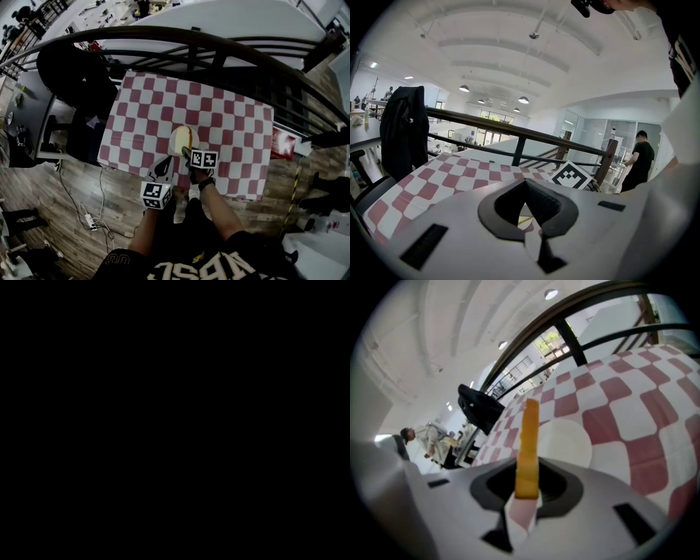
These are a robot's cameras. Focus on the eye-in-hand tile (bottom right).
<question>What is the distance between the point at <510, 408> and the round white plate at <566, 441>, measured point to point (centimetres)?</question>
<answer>~42.2 centimetres</answer>
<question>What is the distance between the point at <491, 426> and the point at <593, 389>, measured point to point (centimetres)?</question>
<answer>~77.7 centimetres</answer>
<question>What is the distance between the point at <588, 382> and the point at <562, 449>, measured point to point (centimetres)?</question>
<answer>~21.2 centimetres</answer>
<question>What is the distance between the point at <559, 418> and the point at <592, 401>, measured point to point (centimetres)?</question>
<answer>~9.2 centimetres</answer>
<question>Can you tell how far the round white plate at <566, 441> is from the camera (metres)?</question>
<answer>~0.156 metres</answer>
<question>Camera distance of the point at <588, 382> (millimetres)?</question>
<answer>~203 millimetres</answer>
